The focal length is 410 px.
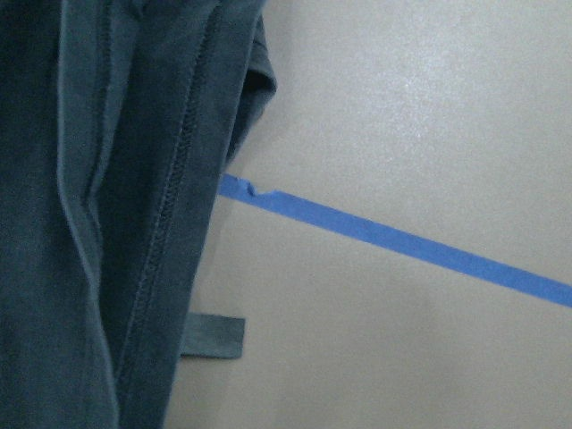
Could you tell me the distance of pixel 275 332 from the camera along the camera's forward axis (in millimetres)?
175

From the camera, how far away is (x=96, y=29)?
168 mm

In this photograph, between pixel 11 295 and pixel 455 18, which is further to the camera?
pixel 455 18

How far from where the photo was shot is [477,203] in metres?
0.194

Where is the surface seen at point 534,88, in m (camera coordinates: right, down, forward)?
(0.125, -0.063, 0.208)

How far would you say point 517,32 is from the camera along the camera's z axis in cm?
21.2

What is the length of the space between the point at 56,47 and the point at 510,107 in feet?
0.680

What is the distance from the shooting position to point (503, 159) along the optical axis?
7.84 inches

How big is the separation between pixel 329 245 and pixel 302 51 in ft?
0.303

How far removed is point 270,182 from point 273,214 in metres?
0.015

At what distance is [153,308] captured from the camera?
0.160m

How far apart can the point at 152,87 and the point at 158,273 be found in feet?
0.249

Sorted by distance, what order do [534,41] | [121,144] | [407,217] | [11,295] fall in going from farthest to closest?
[534,41] > [407,217] > [121,144] > [11,295]

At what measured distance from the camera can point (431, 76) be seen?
0.662ft

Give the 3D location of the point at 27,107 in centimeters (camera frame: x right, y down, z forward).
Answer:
(-10.2, -4.2, 16.2)

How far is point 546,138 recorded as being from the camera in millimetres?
204

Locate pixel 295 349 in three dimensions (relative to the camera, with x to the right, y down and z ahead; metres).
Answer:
(0.003, 0.058, 0.175)

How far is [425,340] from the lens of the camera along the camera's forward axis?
0.181 metres

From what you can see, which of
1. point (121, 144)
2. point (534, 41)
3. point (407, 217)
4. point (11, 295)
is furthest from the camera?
point (534, 41)

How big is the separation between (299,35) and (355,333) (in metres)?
0.140

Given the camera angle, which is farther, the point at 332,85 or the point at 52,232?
the point at 332,85

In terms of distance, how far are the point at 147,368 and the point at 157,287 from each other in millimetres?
31

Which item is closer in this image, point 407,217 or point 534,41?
point 407,217
